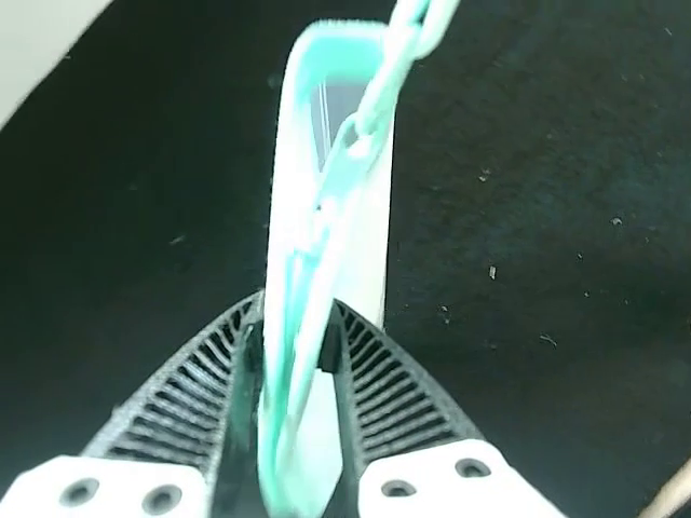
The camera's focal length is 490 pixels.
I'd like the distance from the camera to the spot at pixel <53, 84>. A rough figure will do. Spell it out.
three hundred sixty-one millimetres
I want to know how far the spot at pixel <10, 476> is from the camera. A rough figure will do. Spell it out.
four hundred thirty millimetres
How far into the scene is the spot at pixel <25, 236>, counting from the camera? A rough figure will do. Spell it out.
three hundred seventy-eight millimetres
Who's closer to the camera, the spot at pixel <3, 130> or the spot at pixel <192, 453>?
the spot at pixel <192, 453>
